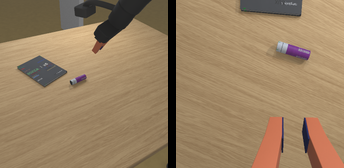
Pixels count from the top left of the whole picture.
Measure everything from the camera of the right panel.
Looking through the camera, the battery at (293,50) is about 10.5 in away.
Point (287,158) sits 11.7 in from the camera.
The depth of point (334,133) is 11.2 in.
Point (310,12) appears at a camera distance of 11.0 in.
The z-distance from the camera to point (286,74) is 11.4 in.
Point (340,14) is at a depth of 10.8 in.
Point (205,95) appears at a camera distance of 12.2 in.
